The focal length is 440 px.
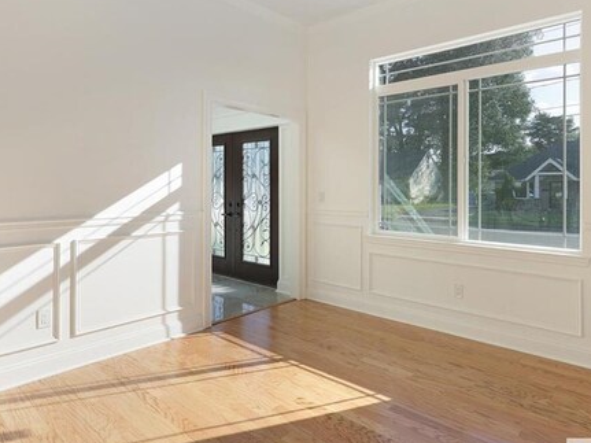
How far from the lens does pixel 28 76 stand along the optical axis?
289cm

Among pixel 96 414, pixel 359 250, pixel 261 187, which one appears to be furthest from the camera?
pixel 261 187

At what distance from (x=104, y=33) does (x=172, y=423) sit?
107 inches

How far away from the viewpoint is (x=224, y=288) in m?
5.71

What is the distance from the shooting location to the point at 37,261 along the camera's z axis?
298 cm

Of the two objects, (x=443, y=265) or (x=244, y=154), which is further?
(x=244, y=154)

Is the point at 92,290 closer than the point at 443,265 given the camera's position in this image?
Yes

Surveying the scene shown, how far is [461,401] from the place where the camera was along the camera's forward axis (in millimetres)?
2686

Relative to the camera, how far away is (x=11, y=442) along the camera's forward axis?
228cm

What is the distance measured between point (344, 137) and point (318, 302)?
185 centimetres

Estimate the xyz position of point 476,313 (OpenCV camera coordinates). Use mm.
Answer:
(1548, 780, 3780)

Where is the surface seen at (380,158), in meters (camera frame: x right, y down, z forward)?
(0.88, -0.65, 4.51)

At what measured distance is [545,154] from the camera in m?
3.42

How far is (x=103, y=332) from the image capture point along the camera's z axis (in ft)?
11.1

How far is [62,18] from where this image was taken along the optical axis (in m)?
3.04

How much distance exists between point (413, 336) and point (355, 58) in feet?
9.23

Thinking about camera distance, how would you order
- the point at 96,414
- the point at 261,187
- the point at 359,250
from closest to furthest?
the point at 96,414, the point at 359,250, the point at 261,187

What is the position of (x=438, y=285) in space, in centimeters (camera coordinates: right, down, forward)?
(130, 58, 403)

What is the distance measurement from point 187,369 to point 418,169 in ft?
8.91

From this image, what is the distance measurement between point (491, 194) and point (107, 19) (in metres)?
3.37

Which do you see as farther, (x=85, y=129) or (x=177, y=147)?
(x=177, y=147)

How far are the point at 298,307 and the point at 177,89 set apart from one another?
2.51 m

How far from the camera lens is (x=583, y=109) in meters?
3.17
